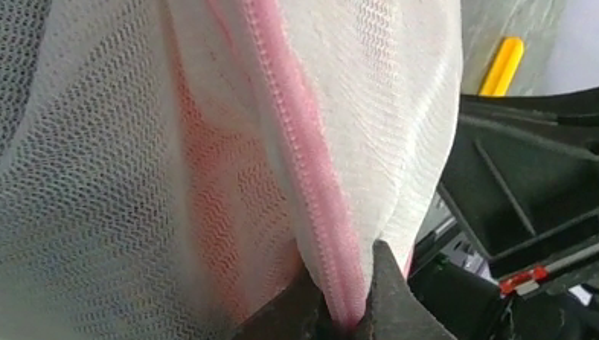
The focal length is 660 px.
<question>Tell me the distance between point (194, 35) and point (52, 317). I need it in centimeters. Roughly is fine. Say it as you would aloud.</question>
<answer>Five centimetres.</answer>
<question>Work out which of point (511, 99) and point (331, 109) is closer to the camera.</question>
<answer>Point (331, 109).</answer>
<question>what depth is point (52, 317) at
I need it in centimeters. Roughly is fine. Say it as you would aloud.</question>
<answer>Eleven centimetres.</answer>
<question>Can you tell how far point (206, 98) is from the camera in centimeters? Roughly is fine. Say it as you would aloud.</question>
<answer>Ten centimetres.</answer>
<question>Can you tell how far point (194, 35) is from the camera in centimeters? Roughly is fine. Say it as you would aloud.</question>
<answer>Ten centimetres.</answer>
